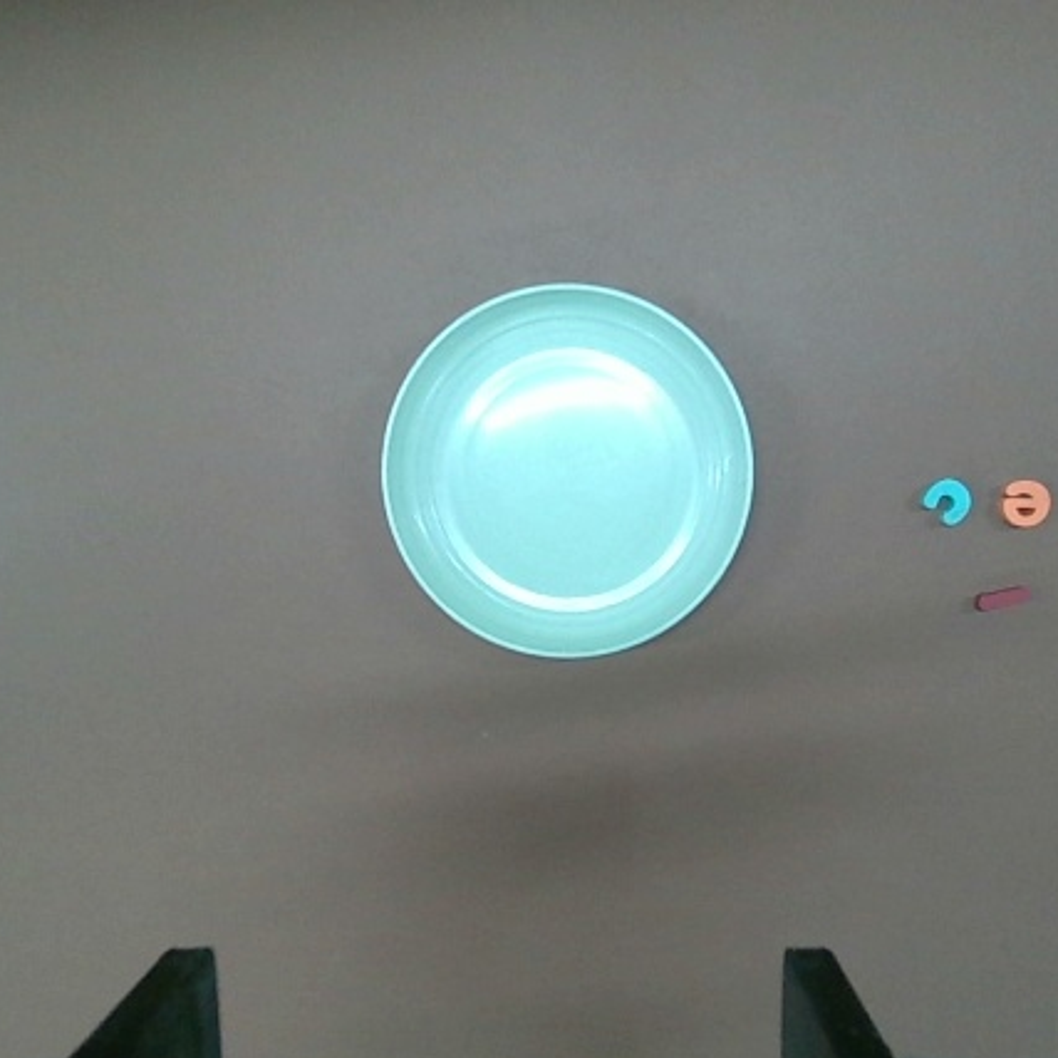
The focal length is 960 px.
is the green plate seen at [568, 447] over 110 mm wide yes
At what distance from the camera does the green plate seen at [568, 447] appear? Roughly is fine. approx. 53 cm
